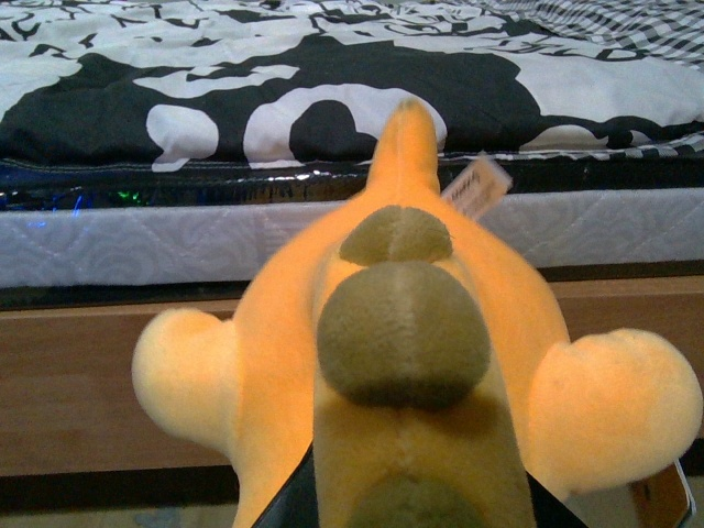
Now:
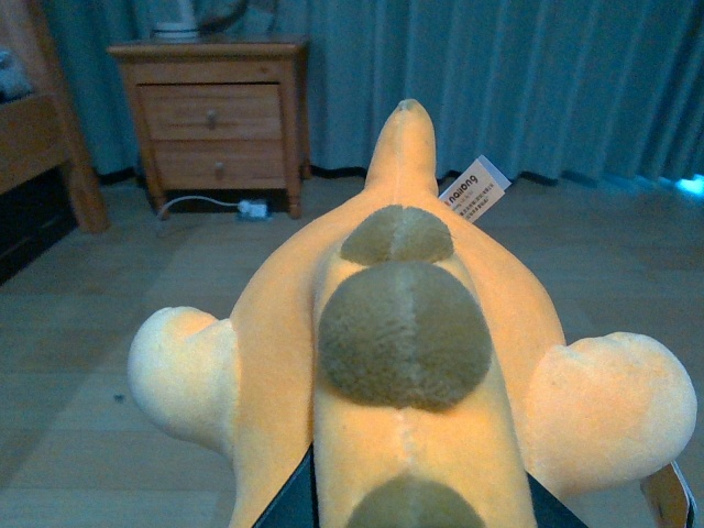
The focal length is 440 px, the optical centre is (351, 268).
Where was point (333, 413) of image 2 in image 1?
moved
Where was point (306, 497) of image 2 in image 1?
on the gripper
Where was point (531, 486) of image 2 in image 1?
on the gripper
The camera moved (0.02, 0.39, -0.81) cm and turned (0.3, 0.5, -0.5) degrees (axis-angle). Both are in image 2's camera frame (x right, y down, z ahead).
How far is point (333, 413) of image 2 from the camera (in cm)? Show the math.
In image 1: it moved, so can't triangulate
Estimated depth: about 6.9 cm
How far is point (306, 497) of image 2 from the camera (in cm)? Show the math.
In image 1: it moves with the camera, so can't triangulate
Estimated depth: about 6.7 cm
